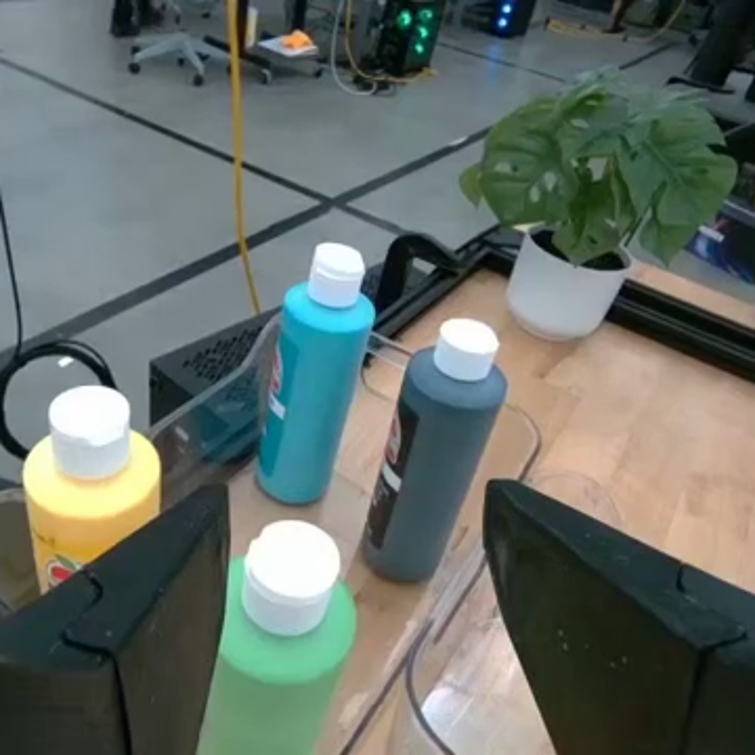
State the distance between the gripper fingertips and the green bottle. Approx. 11 cm
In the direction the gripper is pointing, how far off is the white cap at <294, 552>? Approx. 7 cm
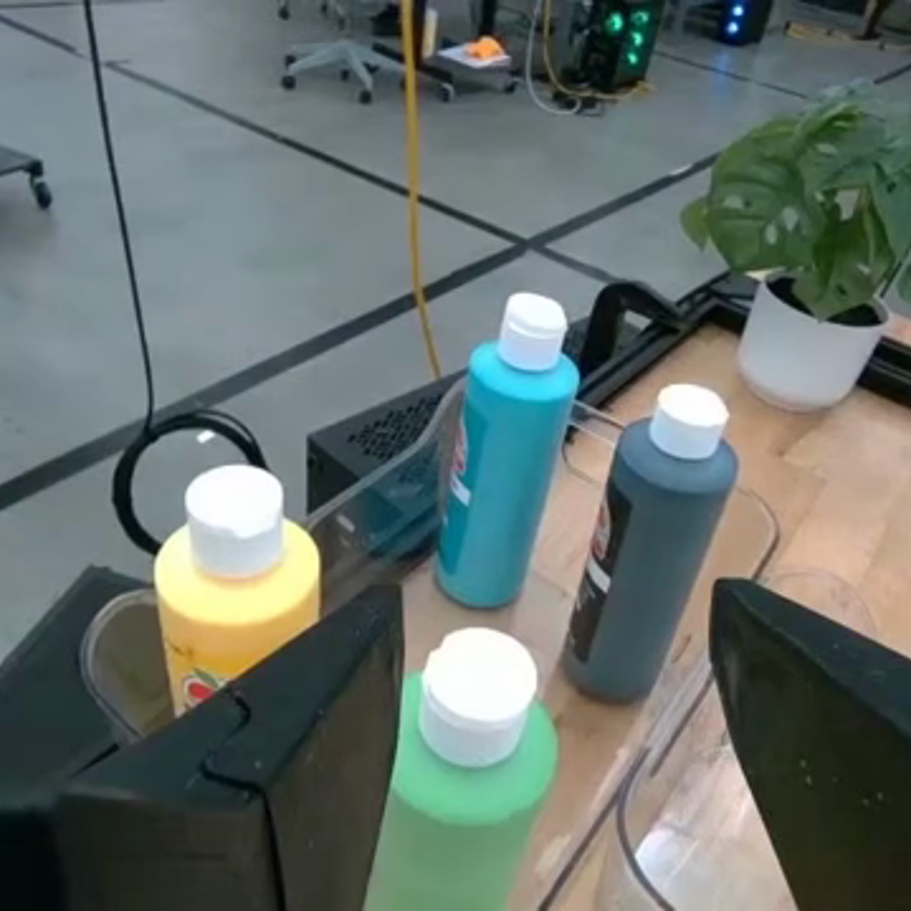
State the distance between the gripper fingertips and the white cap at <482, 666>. Approx. 10 cm
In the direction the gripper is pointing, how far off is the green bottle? Approx. 7 cm
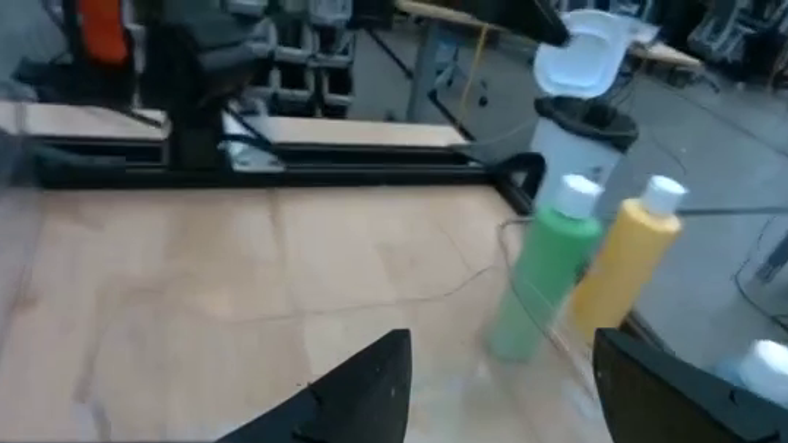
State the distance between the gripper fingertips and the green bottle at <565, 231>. Approx. 24 cm
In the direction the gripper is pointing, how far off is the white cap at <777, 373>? Approx. 10 cm
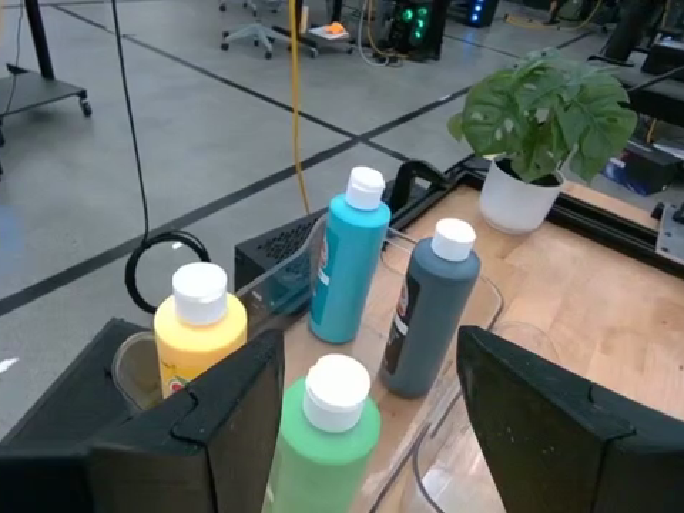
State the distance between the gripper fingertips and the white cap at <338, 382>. Approx. 10 cm
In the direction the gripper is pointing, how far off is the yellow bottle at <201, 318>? Approx. 12 cm
